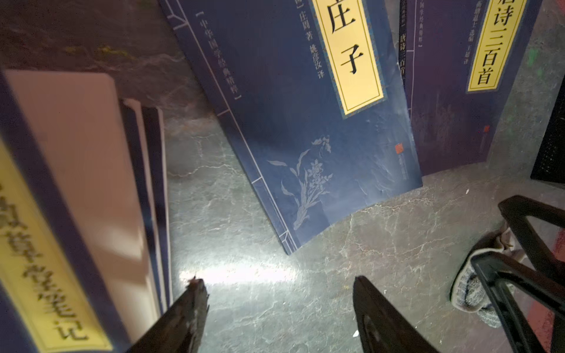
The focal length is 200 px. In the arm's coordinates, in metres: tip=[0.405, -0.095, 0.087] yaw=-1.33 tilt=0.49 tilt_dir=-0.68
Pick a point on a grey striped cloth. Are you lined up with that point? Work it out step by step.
Grey striped cloth: pixel (471, 287)
Spot straight below the gripper: (244, 225)
Offset right in the picture ≈ 0.367 m
Offset up in the picture ≈ -0.163 m
Picture right, in the arm's axes = (cos(yaw), sin(yaw)) = (cos(-1.33), sin(-1.33)) = (0.238, -0.971)
Picture up, in the arm's axes = (-sin(yaw), cos(yaw)) = (0.971, 0.238)
Move = offset right × picture right + offset up × picture up = 0.367 × (0.238, -0.971) + (-0.163) × (0.971, 0.238) = (-0.071, -0.395) m
Target = tip + move = (0.405, -0.095) + (-0.071, -0.395) = (0.334, -0.490) m
Length of the move = √((-0.071)² + (-0.395)²) = 0.401 m
Lined up (within 0.02 m)? 0.401 ≥ 0.02, so no
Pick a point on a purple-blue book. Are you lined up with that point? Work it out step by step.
Purple-blue book: pixel (452, 106)
Spot straight below the gripper: (244, 225)
Offset right in the picture ≈ 0.231 m
Offset up in the picture ≈ 0.096 m
Picture right, in the arm's axes = (cos(yaw), sin(yaw)) = (cos(-1.33), sin(-1.33)) = (0.238, -0.971)
Picture up, in the arm's axes = (-sin(yaw), cos(yaw)) = (0.971, 0.238)
Move = offset right × picture right + offset up × picture up = 0.231 × (0.238, -0.971) + 0.096 × (0.971, 0.238) = (0.148, -0.201) m
Target = tip + move = (0.405, -0.095) + (0.148, -0.201) = (0.553, -0.296) m
Length of the move = √(0.148² + (-0.201)²) = 0.250 m
Lined up (within 0.02 m)? 0.250 ≥ 0.02, so no
